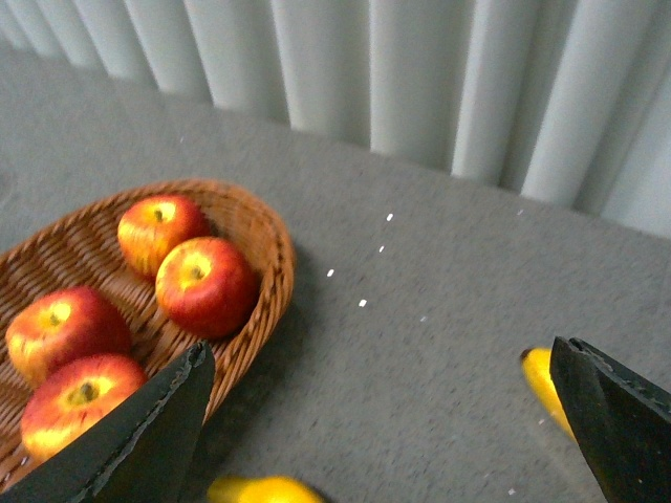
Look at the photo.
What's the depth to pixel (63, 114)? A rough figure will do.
I'd estimate 67 centimeters.
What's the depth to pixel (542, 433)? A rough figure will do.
I'd estimate 26 centimeters.
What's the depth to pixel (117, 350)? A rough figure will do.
I'd estimate 29 centimeters.
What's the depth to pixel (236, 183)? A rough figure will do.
I'd estimate 49 centimeters.
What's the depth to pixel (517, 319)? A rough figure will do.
I'd estimate 32 centimeters.
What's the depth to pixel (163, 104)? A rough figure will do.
I'd estimate 66 centimeters.
